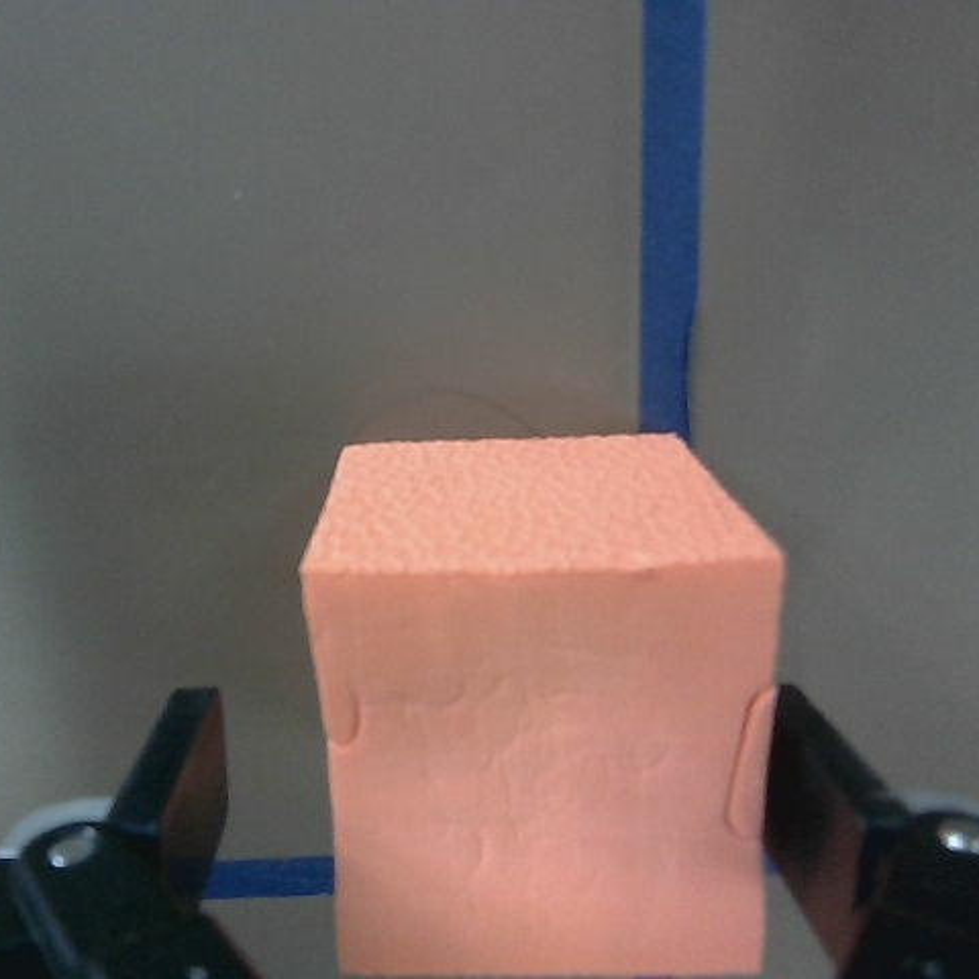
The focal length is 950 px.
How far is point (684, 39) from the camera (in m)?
0.152
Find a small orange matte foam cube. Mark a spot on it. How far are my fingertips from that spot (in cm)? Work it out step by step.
Where the fingertips would meet: at (482, 718), depth: about 15.9 cm
Small orange matte foam cube: at (545, 612), depth: about 11.7 cm
Forward = object depth - fingertip depth = 11.7 - 15.9 = -4.2 cm
Right of the fingertips: about 0.5 cm
Down from the fingertips: about -2.3 cm
Straight-line distance = sqrt(forward^2 + right^2 + down^2) = sqrt((-4.2)^2 + 0.5^2 + (-2.3)^2) = 4.8 cm
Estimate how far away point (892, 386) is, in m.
0.168
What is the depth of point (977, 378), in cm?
16.7
